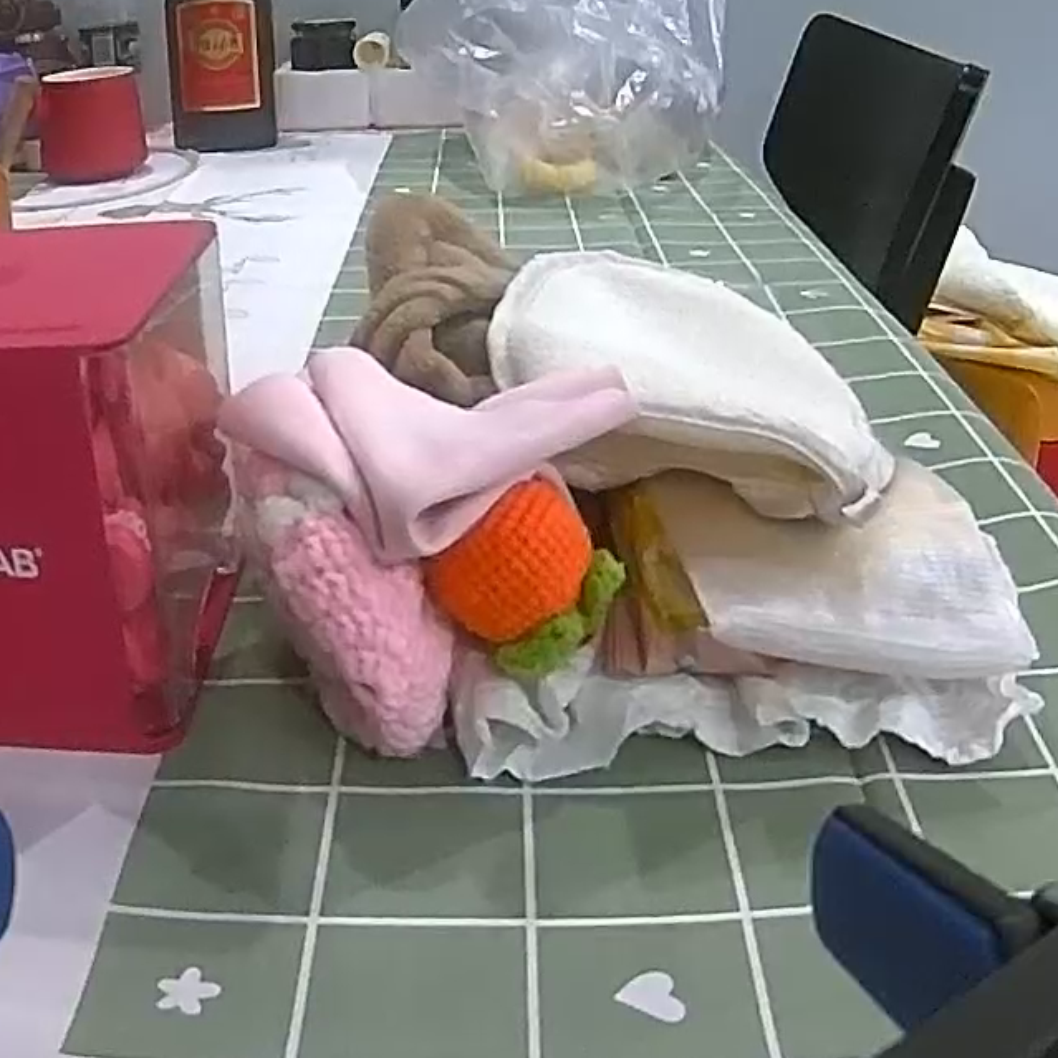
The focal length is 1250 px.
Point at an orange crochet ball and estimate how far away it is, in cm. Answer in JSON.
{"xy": [504, 578], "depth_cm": 31.2}
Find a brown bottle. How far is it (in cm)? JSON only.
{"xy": [219, 4], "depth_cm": 106.1}
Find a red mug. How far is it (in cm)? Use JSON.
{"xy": [90, 108], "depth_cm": 99.3}
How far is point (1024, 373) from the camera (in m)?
1.07
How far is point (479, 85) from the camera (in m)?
0.90
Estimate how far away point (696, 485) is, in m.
0.36
